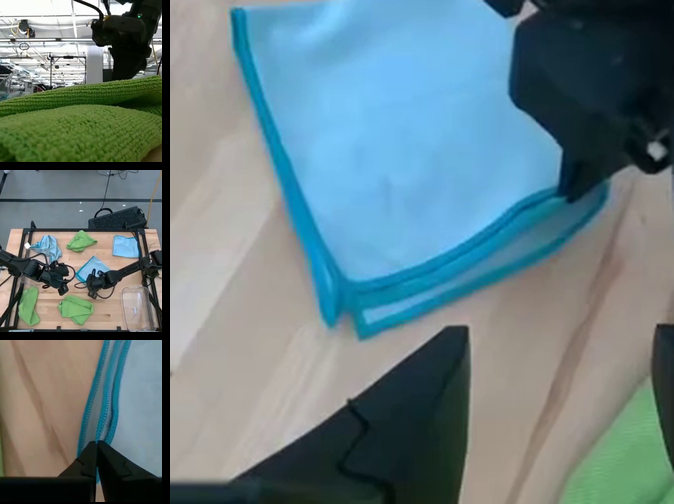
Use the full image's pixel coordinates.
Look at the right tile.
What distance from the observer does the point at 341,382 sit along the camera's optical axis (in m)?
0.34

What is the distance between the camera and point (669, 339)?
0.313 ft

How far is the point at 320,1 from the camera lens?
0.42m

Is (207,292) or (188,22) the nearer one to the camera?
(207,292)

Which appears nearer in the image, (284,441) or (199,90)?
(284,441)

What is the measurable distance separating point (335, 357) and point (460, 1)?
0.25m

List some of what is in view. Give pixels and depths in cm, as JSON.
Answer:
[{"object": "green towel", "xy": [628, 493], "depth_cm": 30.5}]

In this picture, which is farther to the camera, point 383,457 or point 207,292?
point 207,292

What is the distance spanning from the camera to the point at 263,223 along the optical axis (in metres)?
0.37

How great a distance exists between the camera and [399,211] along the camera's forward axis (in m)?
0.37

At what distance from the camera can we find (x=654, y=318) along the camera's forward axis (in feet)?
1.15

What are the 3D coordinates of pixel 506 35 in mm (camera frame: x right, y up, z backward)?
(58, 146, -413)

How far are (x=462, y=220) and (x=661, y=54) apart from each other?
0.592ft

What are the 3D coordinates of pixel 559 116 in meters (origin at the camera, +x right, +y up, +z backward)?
(0.050, 0.049, -0.221)

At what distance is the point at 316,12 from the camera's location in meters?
0.42

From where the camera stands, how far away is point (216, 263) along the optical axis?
0.36m

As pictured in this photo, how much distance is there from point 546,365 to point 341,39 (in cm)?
24.4

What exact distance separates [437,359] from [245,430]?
0.27m
